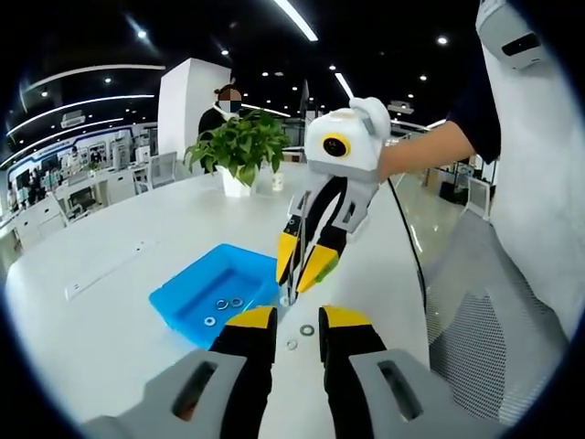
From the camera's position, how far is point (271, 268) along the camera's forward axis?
0.288 metres

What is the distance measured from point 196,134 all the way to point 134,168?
4.117ft

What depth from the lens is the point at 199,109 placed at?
2601 mm

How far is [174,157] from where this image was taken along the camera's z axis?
2129 millimetres

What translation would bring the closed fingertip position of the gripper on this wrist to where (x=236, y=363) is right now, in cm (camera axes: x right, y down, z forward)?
(-2.5, -0.9, -6.4)

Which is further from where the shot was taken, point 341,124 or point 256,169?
point 256,169

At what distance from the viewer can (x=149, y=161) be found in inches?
69.21

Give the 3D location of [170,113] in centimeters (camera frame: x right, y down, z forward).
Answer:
(-222.3, -188.0, 248.5)

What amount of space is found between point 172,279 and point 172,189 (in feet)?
2.743

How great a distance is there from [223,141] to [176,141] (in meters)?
2.860

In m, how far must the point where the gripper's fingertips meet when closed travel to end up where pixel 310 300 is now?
0.175

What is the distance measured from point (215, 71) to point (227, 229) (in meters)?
3.689

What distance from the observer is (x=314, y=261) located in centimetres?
16.7

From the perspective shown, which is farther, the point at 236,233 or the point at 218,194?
the point at 218,194

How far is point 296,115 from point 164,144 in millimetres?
3680

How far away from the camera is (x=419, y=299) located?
10.47 inches

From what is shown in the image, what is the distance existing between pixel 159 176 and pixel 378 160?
8.737 feet

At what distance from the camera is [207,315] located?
227mm

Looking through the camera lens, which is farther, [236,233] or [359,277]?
[236,233]

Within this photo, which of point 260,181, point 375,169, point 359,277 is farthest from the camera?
point 260,181

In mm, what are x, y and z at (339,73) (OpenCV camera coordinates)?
(913, -3122, 3168)

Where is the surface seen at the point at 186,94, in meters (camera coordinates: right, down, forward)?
(-1.784, -2.031, 2.248)

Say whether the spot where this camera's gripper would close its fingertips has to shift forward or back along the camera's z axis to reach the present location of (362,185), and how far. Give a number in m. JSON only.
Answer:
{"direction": "forward", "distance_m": 0.076}

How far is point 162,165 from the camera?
6.503 ft

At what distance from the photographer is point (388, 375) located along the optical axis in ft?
0.154

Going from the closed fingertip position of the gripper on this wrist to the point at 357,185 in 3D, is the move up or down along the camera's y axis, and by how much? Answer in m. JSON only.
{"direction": "up", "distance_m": 0.096}

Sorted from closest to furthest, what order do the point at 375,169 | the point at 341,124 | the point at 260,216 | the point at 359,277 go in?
1. the point at 341,124
2. the point at 375,169
3. the point at 359,277
4. the point at 260,216
